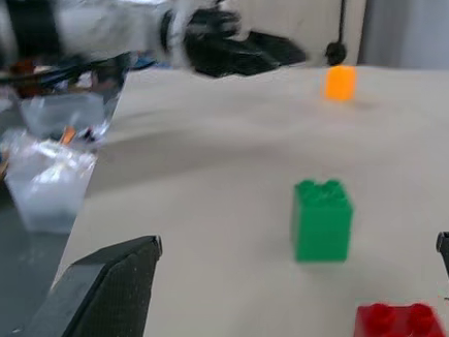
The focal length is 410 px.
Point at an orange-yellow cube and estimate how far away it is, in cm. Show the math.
Pixel: (341, 80)
Opposite edges: (339, 99), (342, 66)
Size in pixels = √((342 − 339)² + (99 − 66)²) = 33 px
Real size ≈ 4.5 cm
Distance from the camera = focal length × real size ÷ size in pixels = 410 × 4.5 ÷ 33 = 55.9 cm
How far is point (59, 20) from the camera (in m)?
0.355
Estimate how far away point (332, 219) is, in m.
0.234
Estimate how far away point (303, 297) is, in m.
0.225
